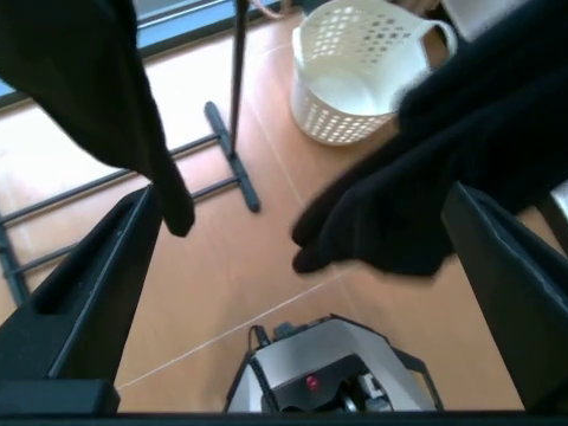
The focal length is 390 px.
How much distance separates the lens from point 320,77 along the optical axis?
1.280 metres

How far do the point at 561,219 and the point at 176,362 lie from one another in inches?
52.90

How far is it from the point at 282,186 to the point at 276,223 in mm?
121

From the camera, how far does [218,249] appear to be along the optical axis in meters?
1.172

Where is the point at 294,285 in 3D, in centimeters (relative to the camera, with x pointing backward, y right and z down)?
(-118.5, 2.9, 22.2)

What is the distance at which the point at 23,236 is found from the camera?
1090 millimetres

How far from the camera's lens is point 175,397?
1076 millimetres

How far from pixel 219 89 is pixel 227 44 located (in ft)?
0.562

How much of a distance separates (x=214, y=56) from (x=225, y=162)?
0.368 metres

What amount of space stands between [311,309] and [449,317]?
0.449m

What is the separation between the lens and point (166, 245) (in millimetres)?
1154

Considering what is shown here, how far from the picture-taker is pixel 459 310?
1.248 meters

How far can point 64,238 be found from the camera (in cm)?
110.9

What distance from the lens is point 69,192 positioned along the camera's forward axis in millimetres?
1119

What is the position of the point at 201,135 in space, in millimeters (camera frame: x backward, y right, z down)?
(-1214, -262, -247)

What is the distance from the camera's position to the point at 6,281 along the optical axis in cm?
104.9

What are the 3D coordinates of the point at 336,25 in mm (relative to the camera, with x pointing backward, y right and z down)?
(-1133, 154, -555)

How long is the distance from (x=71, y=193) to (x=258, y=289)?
624mm
